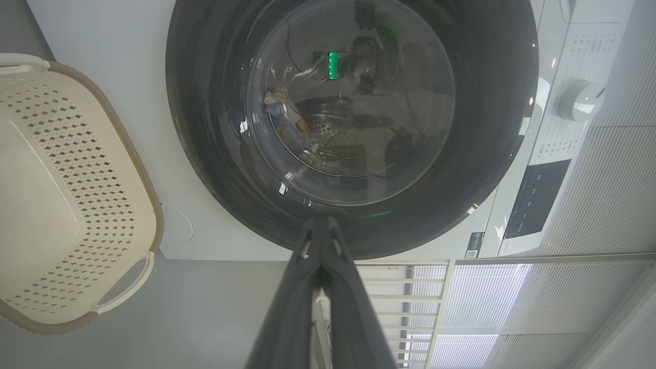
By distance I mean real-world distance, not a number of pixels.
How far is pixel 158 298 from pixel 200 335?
0.723ft

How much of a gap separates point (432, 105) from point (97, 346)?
2.274 feet

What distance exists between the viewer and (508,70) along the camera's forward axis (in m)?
0.284

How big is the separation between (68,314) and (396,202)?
1.524ft

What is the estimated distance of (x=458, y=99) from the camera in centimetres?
32.9

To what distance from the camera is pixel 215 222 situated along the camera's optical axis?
0.495 metres

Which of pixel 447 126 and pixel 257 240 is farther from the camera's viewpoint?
pixel 257 240

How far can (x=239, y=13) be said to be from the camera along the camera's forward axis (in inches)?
11.35

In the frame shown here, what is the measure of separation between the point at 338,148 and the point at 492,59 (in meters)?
0.229

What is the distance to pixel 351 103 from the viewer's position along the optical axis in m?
0.369

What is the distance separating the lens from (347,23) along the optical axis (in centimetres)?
32.2

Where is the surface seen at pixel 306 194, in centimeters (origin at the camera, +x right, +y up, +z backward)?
(-4.1, 0.8, -42.8)

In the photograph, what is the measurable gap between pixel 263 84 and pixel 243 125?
0.216ft

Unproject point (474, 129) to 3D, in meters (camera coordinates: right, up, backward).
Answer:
(0.193, 0.094, -0.332)

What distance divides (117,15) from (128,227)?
319 mm

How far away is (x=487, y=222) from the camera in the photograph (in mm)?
443

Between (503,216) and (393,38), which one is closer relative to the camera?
(393,38)

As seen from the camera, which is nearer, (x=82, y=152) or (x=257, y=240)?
(x=82, y=152)

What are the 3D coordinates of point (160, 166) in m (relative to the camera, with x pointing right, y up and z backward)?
(-0.303, 0.059, -0.436)

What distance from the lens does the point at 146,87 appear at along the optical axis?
0.364 m

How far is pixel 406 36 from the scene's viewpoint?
317 mm
